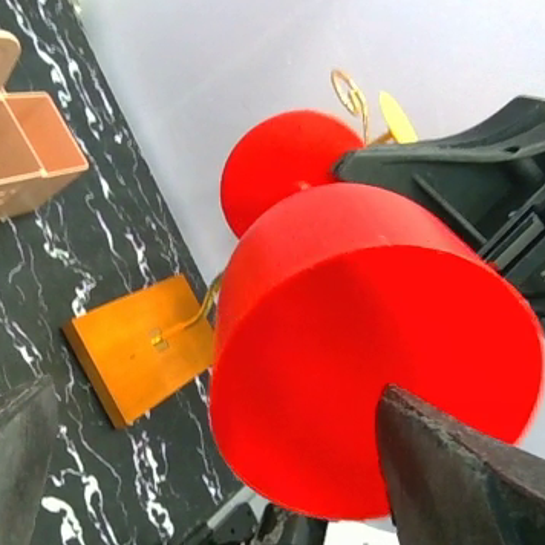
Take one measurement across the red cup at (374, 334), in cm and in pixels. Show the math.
Physical size: about 7.5 cm
Opposite edges: (212, 425), (491, 270)
Size in the image = sqrt((491 - 212)^2 + (425 - 270)^2) = 319 px
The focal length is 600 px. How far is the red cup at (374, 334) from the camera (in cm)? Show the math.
Distance = focal length * physical size / size in the image = 600 * 7.5 / 319 = 14.1 cm
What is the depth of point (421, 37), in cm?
66.1
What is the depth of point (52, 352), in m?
0.59
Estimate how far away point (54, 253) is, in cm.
63.8
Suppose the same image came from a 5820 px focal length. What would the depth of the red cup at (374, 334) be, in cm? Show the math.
Distance = focal length * physical size / size in the image = 5820 * 7.5 / 319 = 136.8 cm
